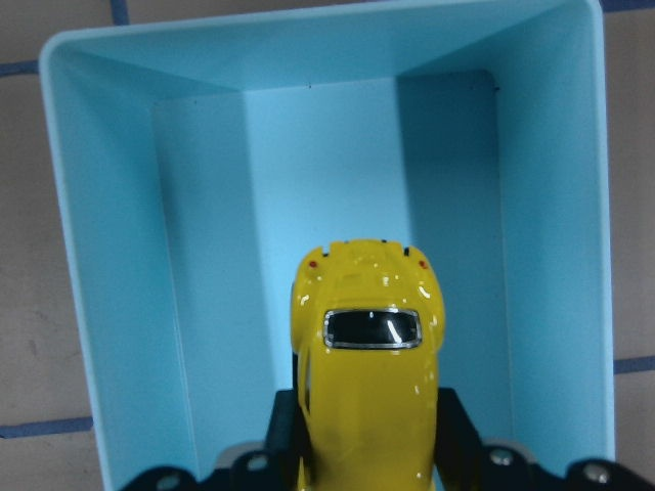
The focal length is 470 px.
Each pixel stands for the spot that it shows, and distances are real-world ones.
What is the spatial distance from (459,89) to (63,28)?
0.250 metres

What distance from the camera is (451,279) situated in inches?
12.26

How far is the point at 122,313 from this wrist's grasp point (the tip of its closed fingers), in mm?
150

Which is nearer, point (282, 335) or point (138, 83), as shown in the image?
point (138, 83)

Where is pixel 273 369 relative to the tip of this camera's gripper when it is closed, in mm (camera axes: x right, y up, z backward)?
(-51, -25, -157)

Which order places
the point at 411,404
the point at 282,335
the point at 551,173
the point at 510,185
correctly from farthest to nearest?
the point at 282,335 > the point at 510,185 > the point at 551,173 > the point at 411,404

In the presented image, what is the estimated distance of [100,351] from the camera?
22.4 centimetres

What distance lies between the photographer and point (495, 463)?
10.9 cm

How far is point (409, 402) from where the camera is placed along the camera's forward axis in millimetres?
128

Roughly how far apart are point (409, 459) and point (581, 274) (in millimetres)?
149

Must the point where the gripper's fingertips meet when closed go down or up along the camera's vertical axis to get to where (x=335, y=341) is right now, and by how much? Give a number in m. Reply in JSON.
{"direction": "up", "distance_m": 0.033}

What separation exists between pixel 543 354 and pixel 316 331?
196 mm

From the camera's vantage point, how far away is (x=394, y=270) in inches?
5.61

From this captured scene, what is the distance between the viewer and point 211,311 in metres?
0.313

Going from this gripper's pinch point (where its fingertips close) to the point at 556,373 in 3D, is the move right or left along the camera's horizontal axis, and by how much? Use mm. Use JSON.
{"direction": "right", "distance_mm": 113}

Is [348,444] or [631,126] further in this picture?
[631,126]

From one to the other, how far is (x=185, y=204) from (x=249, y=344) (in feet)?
0.331

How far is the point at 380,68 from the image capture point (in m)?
0.278

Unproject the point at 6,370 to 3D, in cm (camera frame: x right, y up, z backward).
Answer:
(-22.3, -8.8, -32.0)

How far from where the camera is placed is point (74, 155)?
8.45 inches

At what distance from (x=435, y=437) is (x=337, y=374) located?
34mm

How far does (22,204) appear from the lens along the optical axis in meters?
0.306

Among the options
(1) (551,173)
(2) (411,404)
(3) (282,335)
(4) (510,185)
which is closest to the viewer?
(2) (411,404)

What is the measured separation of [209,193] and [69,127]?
0.101 metres

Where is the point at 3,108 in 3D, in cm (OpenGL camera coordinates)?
(-21.0, 8.5, -29.9)

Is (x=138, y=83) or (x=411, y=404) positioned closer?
(x=411, y=404)

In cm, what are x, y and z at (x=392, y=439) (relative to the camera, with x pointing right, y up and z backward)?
(1.6, -5.4, -12.8)
